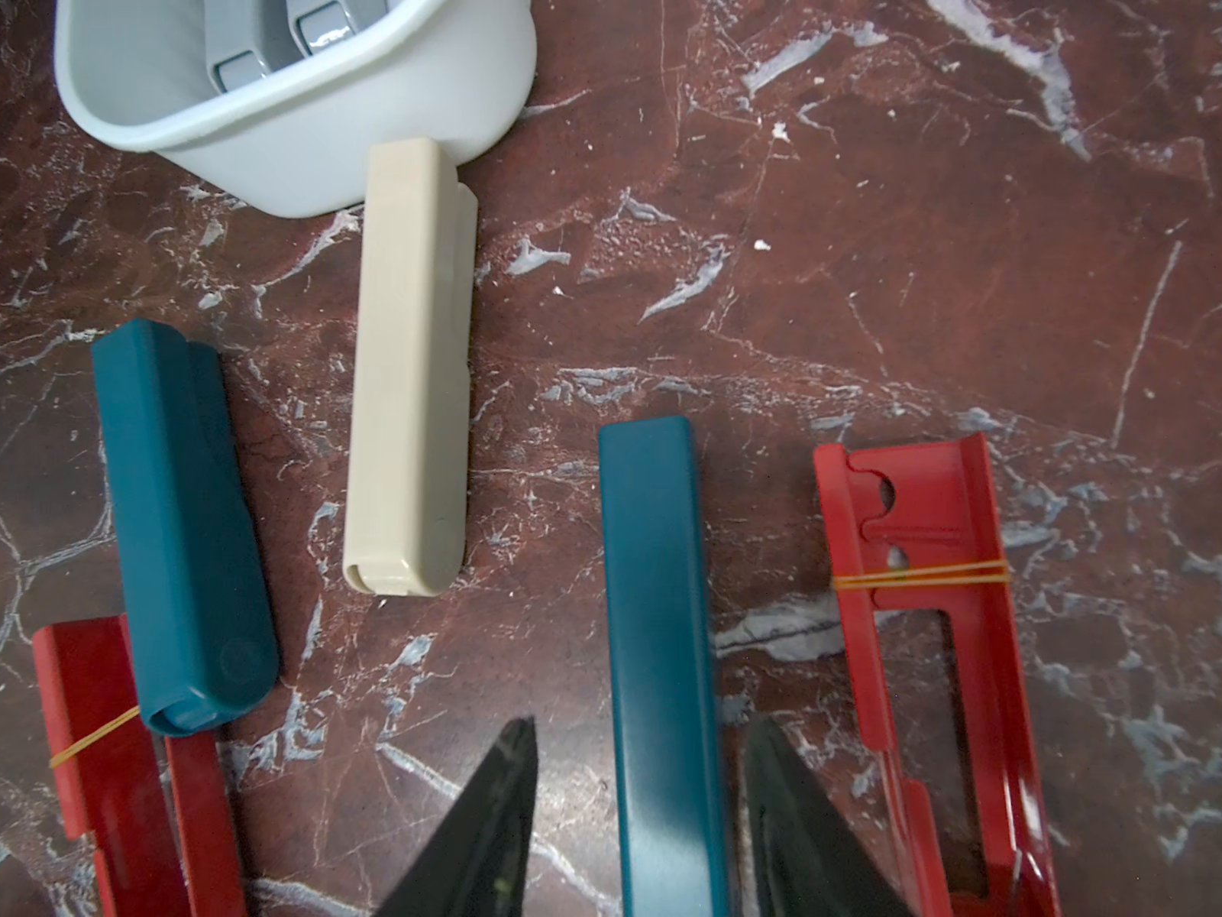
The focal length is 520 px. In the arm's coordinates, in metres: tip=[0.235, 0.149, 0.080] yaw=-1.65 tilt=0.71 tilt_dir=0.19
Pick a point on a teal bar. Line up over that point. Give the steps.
Teal bar: pixel (667, 746)
Where the gripper would land: (675, 699)
Offset right in the image ~ -0.002 m
Offset up in the image ~ -0.010 m
Image right, in the arm's axes = (cos(yaw), sin(yaw)) = (cos(-1.65), sin(-1.65)) = (-0.079, -0.997)
Image up, in the arm's axes = (-sin(yaw), cos(yaw)) = (0.997, -0.079)
Move = offset right * image right + offset up * image up = -0.002 * (-0.079, -0.997) + (-0.010) * (0.997, -0.079) = (-0.010, 0.003) m
Target = tip + move = (0.235, 0.149) + (-0.010, 0.003) = (0.225, 0.152) m
Distance to move = sqrt((-0.010)**2 + 0.003**2) = 0.010 m
Lined up to begin with (within 0.02 m)? 0.010 < 0.02, so yes
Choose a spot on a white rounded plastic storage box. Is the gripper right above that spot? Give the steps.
White rounded plastic storage box: pixel (433, 74)
Where the gripper would land: (675, 699)
Offset right in the image ~ -0.073 m
Offset up in the image ~ 0.172 m
Image right, in the arm's axes = (cos(yaw), sin(yaw)) = (cos(-1.65), sin(-1.65)) = (-0.079, -0.997)
Image up, in the arm's axes = (-sin(yaw), cos(yaw)) = (0.997, -0.079)
Move = offset right * image right + offset up * image up = -0.073 * (-0.079, -0.997) + 0.172 * (0.997, -0.079) = (0.177, 0.059) m
Target = tip + move = (0.235, 0.149) + (0.177, 0.059) = (0.412, 0.208) m
Distance to move = sqrt(0.177**2 + 0.059**2) = 0.187 m
Lined up (within 0.02 m)? 0.187 >= 0.02, so no
